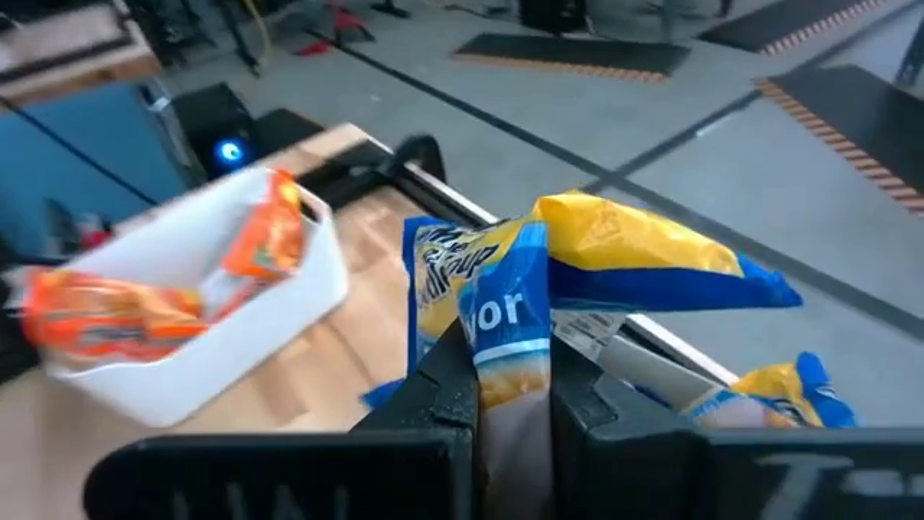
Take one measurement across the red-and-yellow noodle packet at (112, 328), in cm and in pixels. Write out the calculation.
Real span ~ 4.8 cm
Opposite edges: (108, 357), (120, 281)
Apparent span = sqrt((120 - 108)**2 + (357 - 281)**2) = 77 px
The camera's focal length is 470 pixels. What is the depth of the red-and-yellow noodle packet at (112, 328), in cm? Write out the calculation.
Distance = focal length * real span / apparent span = 470 * 4.8 / 77 = 29.3 cm
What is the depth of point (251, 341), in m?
0.342
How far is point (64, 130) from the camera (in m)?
1.105
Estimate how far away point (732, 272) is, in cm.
8.8
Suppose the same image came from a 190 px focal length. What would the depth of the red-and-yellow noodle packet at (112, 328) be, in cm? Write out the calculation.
Distance = focal length * real span / apparent span = 190 * 4.8 / 77 = 11.8 cm
